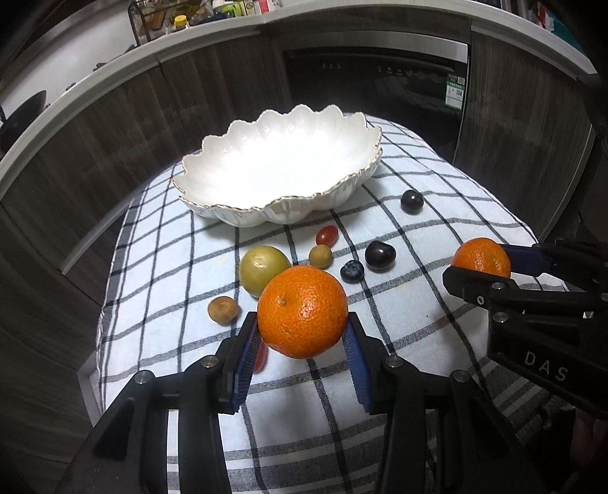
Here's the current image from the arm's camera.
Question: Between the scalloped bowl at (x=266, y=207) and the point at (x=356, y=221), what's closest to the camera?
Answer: The scalloped bowl at (x=266, y=207)

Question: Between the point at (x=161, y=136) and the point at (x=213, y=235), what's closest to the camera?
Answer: The point at (x=213, y=235)

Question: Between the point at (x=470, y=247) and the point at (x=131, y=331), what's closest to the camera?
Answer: The point at (x=470, y=247)

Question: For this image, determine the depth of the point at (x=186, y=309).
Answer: Approx. 22.2 centimeters

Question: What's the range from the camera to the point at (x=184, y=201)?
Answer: Approx. 22.8 centimeters

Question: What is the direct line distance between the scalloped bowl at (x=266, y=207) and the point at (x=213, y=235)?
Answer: Approx. 11.6 centimeters

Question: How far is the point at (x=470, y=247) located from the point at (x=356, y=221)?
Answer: Approx. 15.3 centimeters

